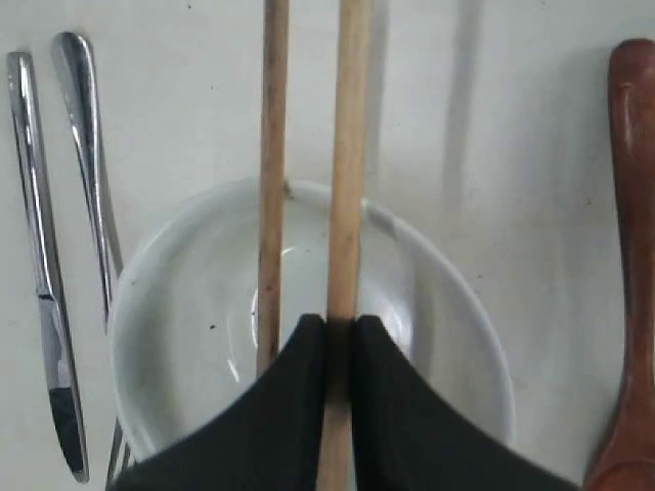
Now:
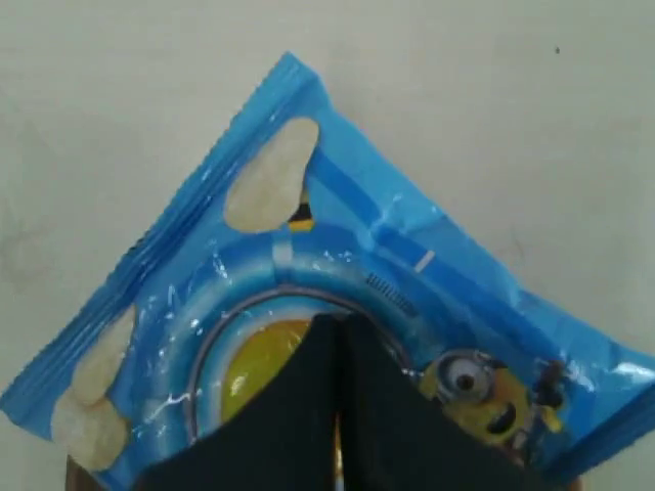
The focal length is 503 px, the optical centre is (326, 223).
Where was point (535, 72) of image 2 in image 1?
out of view
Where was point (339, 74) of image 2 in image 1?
out of view
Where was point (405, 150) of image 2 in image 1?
out of view
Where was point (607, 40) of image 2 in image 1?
out of view
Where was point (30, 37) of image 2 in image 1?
out of view
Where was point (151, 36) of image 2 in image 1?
out of view
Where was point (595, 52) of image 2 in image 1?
out of view
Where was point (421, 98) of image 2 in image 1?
out of view
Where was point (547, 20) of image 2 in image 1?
out of view
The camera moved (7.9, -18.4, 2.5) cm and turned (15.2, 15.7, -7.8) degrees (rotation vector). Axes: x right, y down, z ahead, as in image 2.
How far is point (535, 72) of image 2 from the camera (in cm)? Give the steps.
Match in image 1: out of view, so can't triangulate
Estimated depth ≈ 19.1 cm
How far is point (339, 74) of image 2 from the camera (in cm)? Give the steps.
Match in image 1: out of view, so can't triangulate
Estimated depth ≈ 19.5 cm
